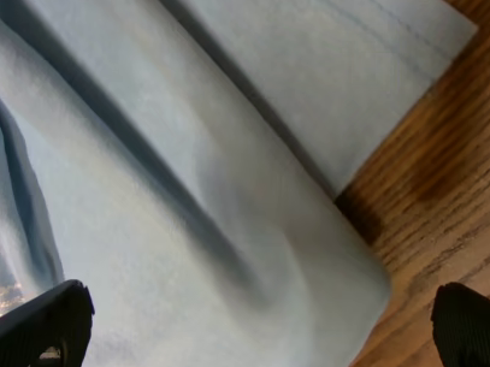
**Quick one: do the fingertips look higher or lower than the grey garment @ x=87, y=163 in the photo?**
In the photo, the fingertips appear lower than the grey garment @ x=87, y=163.

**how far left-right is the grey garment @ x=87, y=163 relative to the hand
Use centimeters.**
About 6.3 centimeters to the left, I think.

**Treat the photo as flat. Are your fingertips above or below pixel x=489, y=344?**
In the photo, the fingertips are above pixel x=489, y=344.

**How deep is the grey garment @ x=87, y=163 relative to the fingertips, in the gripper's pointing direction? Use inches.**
Still 2.2 inches.

